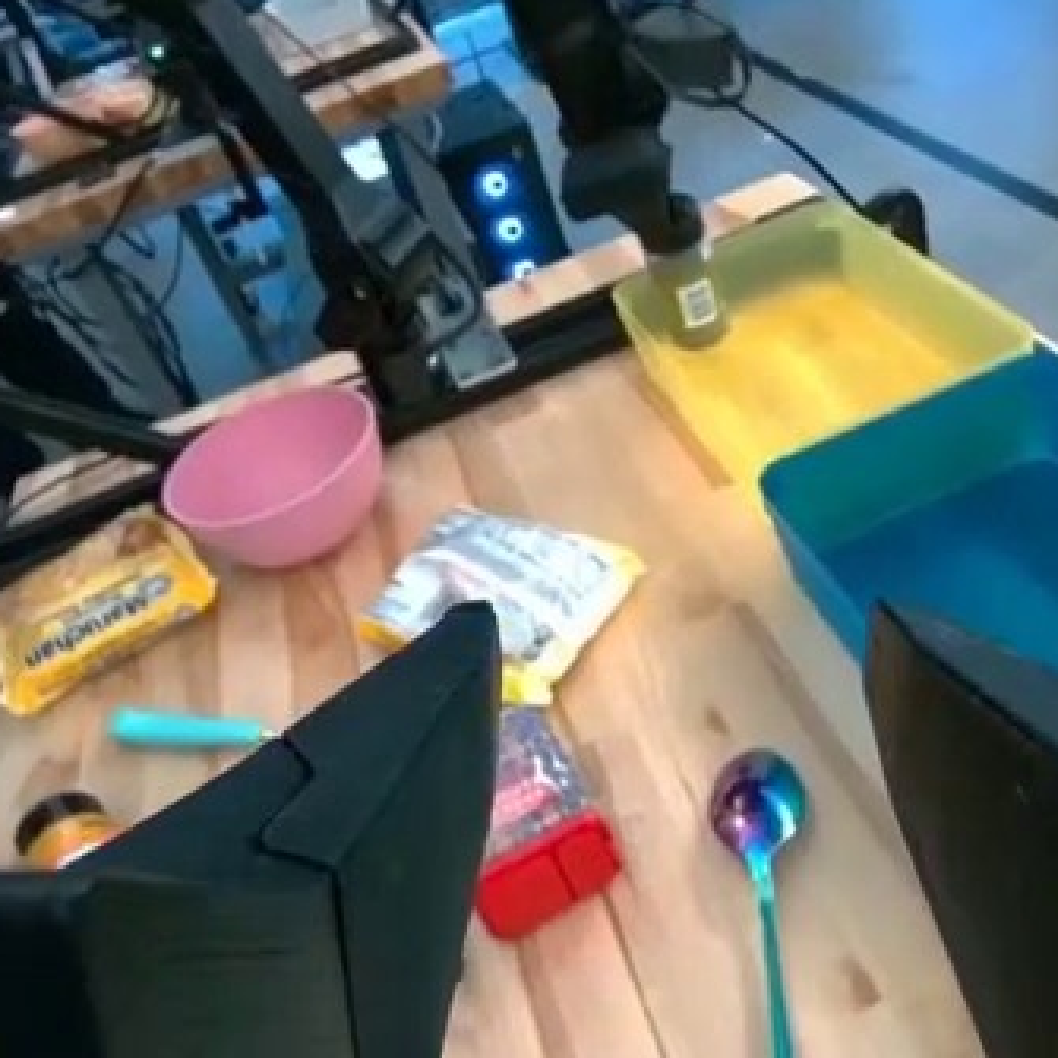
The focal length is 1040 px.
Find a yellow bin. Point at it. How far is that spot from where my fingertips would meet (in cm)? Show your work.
Where the fingertips would meet: at (707, 662), depth ~ 10.9 cm
Yellow bin: at (847, 333), depth ~ 74.8 cm
Ahead = object depth - fingertip depth = 74.8 - 10.9 = 63.9 cm
Right of the fingertips ~ 16.4 cm
Down from the fingertips ~ -12.9 cm
Total distance = sqrt(ahead**2 + right**2 + down**2) = sqrt(63.9**2 + 16.4**2 + (-12.9)**2) = 67.2 cm
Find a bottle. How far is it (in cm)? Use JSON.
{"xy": [696, 307], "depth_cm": 73.3}
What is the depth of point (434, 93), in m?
1.651
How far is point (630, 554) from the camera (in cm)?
59.8
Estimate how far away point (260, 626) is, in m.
0.664
